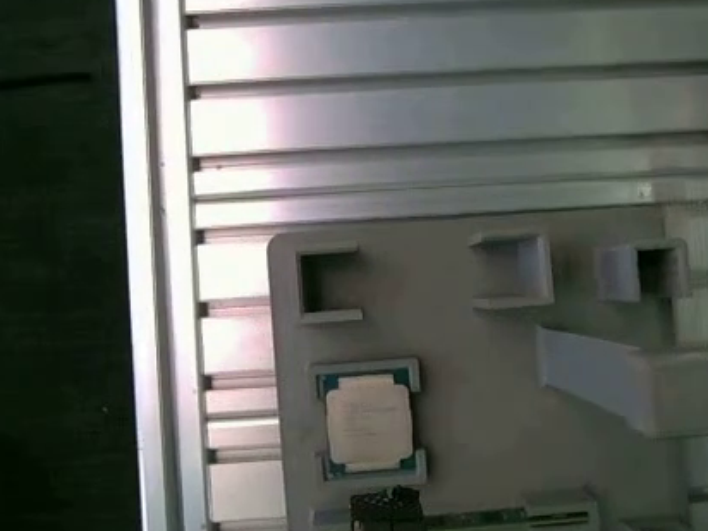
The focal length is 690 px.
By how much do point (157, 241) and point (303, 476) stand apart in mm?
150

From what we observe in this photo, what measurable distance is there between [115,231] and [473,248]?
970 millimetres

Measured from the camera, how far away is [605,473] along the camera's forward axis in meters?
0.37

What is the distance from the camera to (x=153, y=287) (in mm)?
370

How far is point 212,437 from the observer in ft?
1.22

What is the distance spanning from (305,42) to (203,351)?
179 millimetres

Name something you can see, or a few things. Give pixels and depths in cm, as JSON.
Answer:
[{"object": "slatted metal table", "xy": [487, 45], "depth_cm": 37.9}, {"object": "cpu", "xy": [365, 421], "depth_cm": 35.1}, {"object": "thin green memory stick", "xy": [487, 521], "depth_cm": 35.3}]

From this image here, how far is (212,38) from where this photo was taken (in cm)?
37.5

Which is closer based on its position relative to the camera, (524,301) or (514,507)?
(524,301)

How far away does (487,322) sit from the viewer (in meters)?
0.37

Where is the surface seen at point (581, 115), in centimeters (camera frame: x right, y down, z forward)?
(12.7, -8.3, 38.0)

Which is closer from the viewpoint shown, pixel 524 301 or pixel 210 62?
pixel 524 301

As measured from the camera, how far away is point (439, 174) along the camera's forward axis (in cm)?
37.7

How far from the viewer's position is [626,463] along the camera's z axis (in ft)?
1.22

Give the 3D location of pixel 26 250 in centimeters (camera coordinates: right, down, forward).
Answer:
(-58.3, -2.8, 120.2)

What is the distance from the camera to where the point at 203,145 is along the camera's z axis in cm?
37.3

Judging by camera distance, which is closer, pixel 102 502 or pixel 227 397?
pixel 227 397

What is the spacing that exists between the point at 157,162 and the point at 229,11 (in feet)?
0.31
